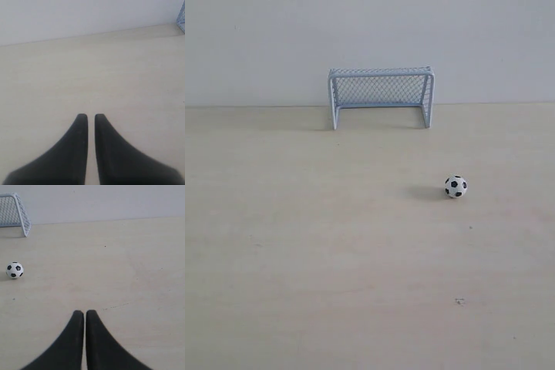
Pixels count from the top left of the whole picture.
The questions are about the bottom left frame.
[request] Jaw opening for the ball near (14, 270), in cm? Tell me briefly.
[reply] Approximately 3.4 centimeters.
